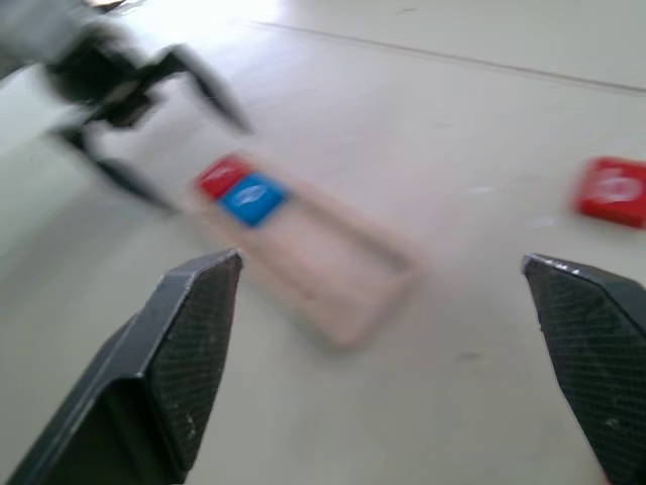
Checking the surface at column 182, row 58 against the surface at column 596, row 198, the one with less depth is the surface at column 596, row 198.
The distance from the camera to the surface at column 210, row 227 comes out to 0.239 meters.
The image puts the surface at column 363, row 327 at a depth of 0.174 meters.
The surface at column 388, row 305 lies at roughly 0.177 meters from the camera.
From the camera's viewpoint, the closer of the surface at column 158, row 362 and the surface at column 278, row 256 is the surface at column 158, row 362.
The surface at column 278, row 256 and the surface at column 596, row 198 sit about 0.150 meters from each other.
